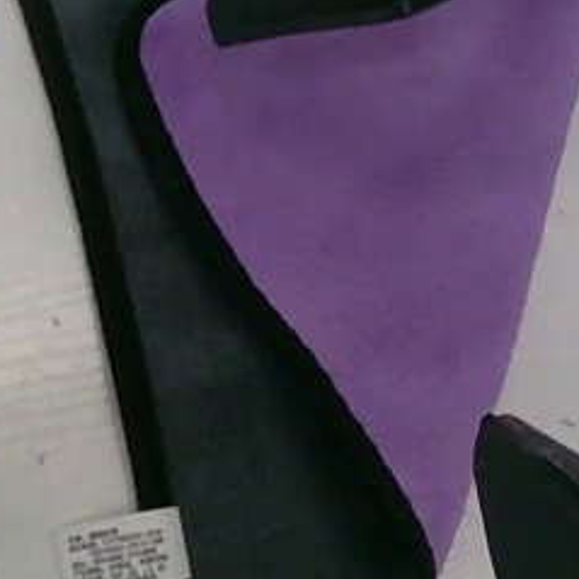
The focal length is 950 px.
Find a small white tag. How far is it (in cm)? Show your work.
Location: (117, 555)
Edges: (60, 568), (183, 543)
Apparent size = √((183 - 60)² + (568 - 543)²) = 126 px
Real size ≈ 3.5 cm
Depth = focal length × real size / apparent size = 950 × 3.5 / 126 = 26.4 cm
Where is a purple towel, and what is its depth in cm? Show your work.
Location: (374, 163)
Edges: (186, 166), (535, 258)
Apparent size = √((535 - 186)² + (258 - 166)²) = 361 px
Real size ≈ 12.8 cm
Depth = focal length × real size / apparent size = 950 × 12.8 / 361 = 33.7 cm
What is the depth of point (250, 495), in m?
0.282
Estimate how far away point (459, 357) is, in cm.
31.4
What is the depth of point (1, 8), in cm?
30.0
